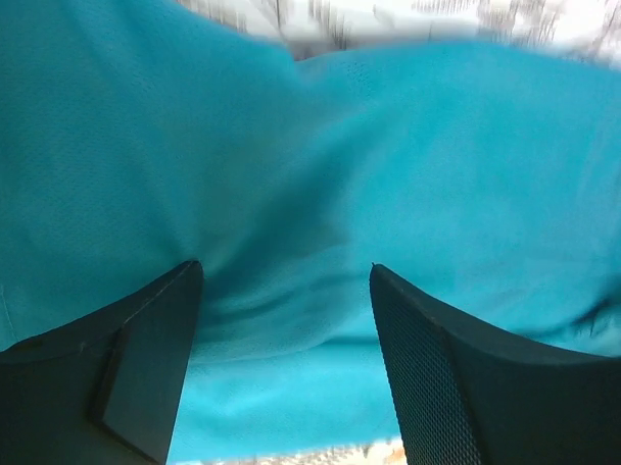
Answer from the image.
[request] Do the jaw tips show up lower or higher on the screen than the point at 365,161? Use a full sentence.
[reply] In the image, the jaw tips appear lower than the point at 365,161.
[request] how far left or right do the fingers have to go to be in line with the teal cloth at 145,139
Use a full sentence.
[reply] In the left-right direction, the teal cloth at 145,139 is displaced from the claw by 4.0cm to the left.
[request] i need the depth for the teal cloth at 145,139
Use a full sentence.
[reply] In this image, the depth of the teal cloth at 145,139 is roughly 11.8cm.
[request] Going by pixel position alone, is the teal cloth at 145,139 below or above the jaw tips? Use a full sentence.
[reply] The teal cloth at 145,139 appears above the jaw tips in the image.
